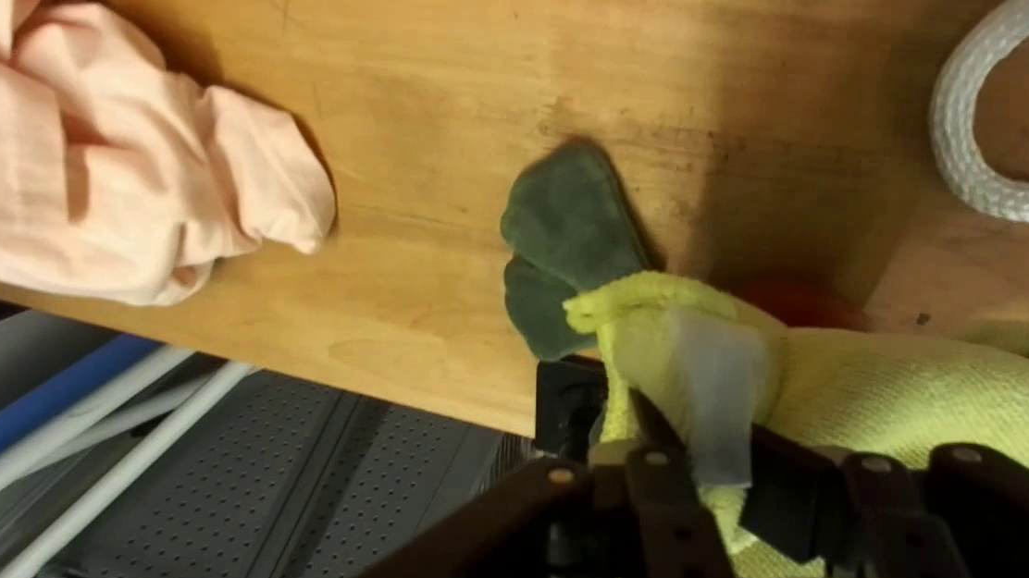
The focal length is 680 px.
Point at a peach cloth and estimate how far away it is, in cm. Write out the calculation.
Pixel: (142, 175)
Edges: (147, 37), (147, 305)
Size in the image = 305 − 37 = 268 px
Actual size ≈ 13.2 cm
Depth = focal length × actual size ÷ size in the image = 680 × 13.2 ÷ 268 = 33.5 cm
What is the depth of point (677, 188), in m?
0.293
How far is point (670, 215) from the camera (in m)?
0.303
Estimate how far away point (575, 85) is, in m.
0.278
